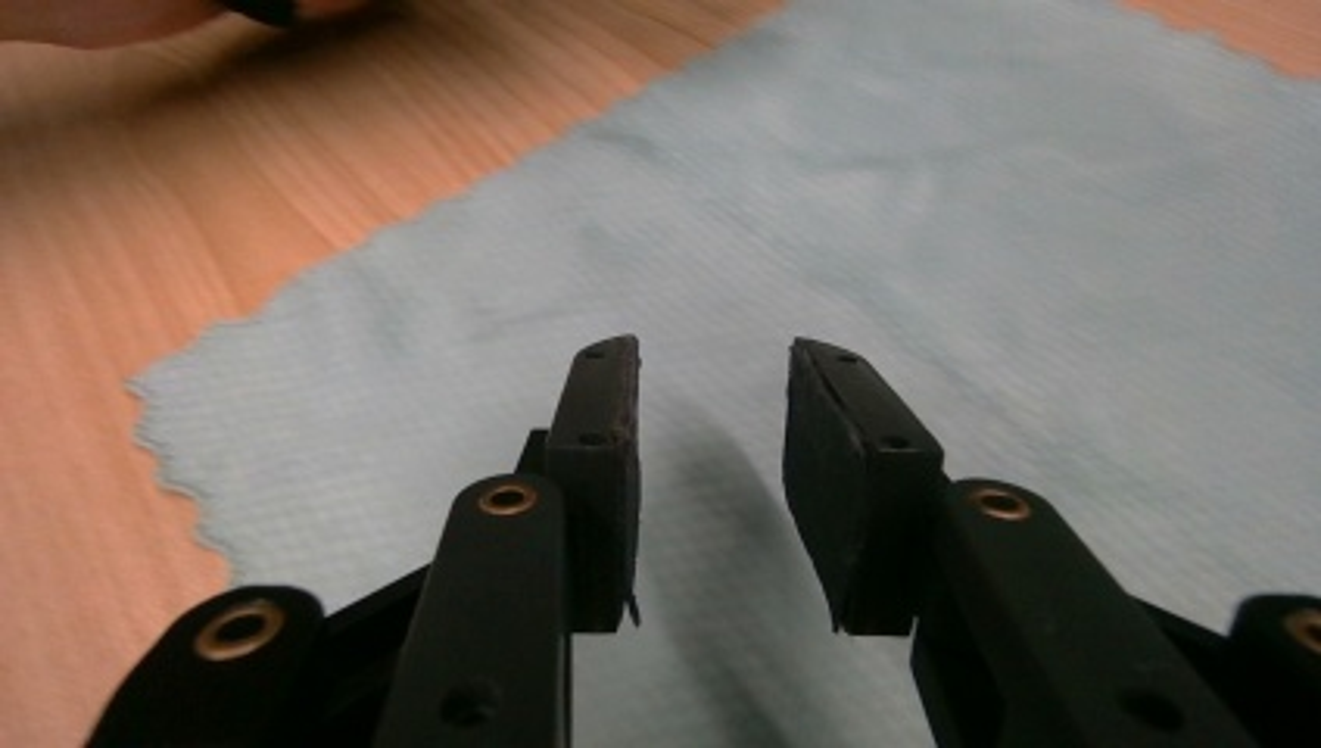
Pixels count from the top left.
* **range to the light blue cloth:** 14.7 cm.
